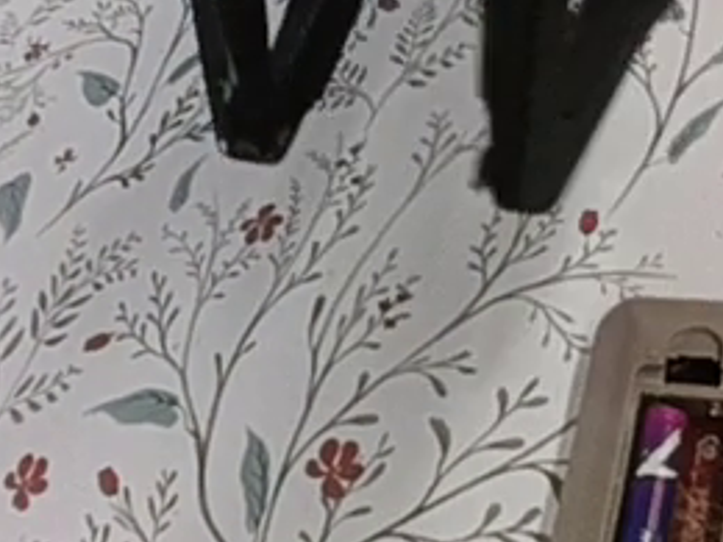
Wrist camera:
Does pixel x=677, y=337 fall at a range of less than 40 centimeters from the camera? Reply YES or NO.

YES.

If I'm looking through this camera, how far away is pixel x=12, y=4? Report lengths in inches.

17 inches.

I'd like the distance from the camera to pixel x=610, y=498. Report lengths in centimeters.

18 centimeters.

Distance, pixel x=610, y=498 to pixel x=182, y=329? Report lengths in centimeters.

14 centimeters.

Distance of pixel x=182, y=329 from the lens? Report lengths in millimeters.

276 millimeters.

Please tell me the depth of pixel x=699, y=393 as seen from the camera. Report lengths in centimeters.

19 centimeters.

